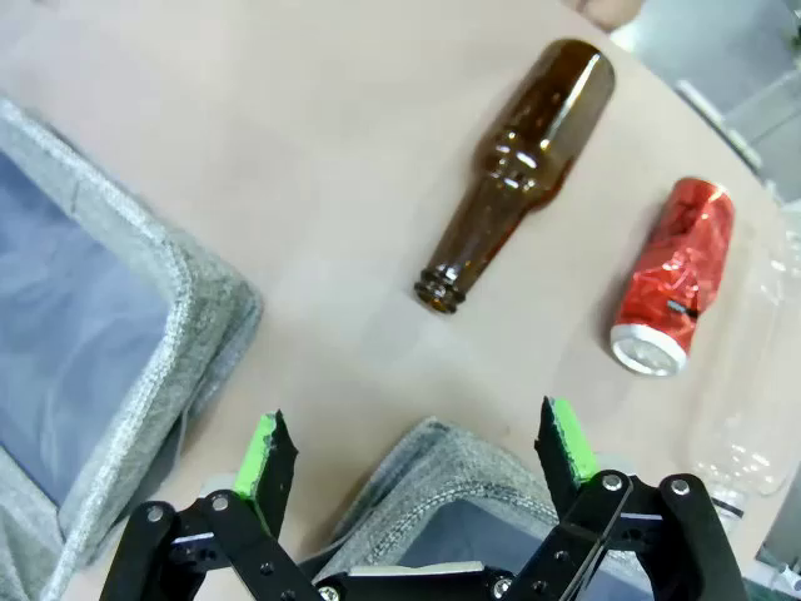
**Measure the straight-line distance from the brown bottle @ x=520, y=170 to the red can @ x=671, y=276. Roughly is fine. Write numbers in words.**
Eleven centimetres.

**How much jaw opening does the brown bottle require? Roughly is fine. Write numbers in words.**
Four centimetres.

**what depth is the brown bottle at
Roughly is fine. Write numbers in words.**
Twenty-three centimetres.

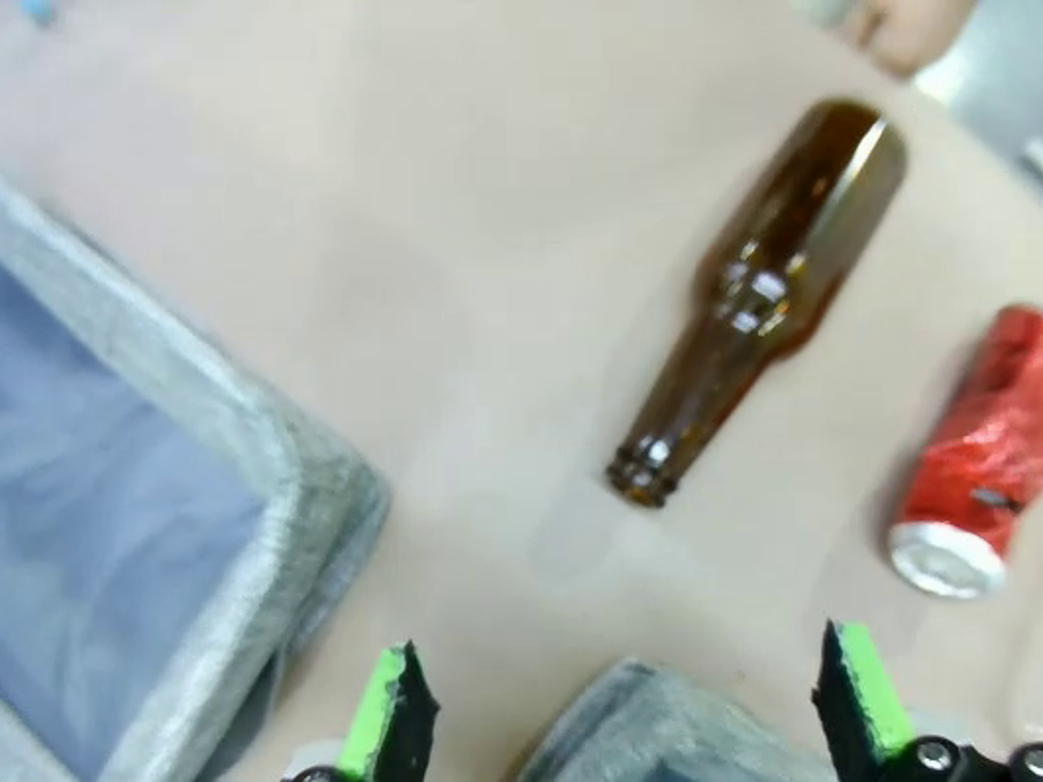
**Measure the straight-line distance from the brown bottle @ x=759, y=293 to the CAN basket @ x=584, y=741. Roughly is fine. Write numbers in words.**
Seventeen centimetres.

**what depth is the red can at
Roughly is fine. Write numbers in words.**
Twenty-six centimetres.

